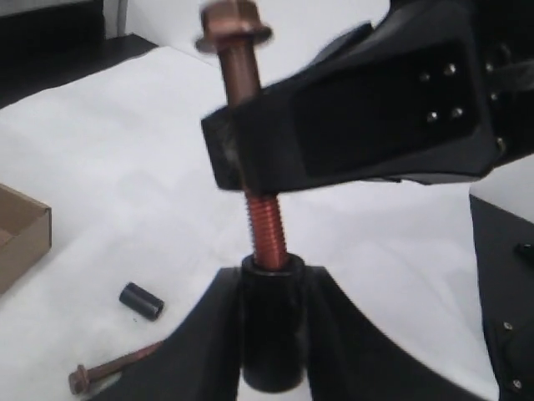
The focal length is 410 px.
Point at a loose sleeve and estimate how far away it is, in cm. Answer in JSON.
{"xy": [140, 301], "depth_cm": 33.5}
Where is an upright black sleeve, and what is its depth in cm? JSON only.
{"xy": [271, 347], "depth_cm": 10.0}
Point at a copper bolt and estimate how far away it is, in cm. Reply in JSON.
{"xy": [236, 50], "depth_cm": 9.5}
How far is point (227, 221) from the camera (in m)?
0.45
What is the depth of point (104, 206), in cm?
41.8
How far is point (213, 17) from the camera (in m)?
0.09
